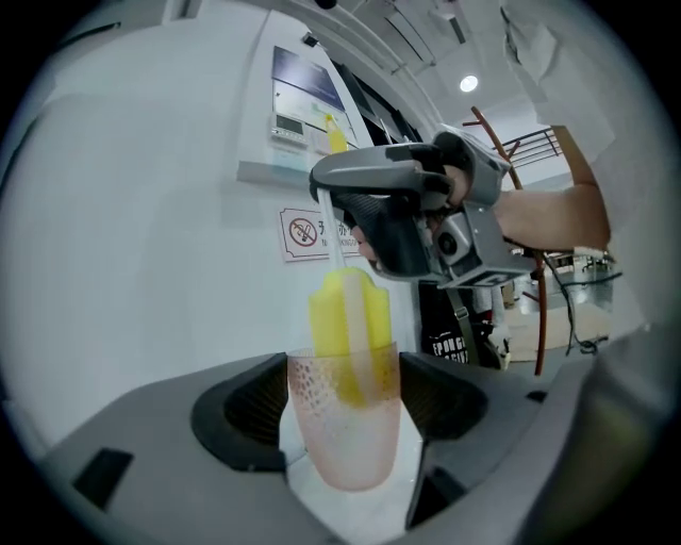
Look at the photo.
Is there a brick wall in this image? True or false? false
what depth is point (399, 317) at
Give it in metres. Approximately 0.442 meters.
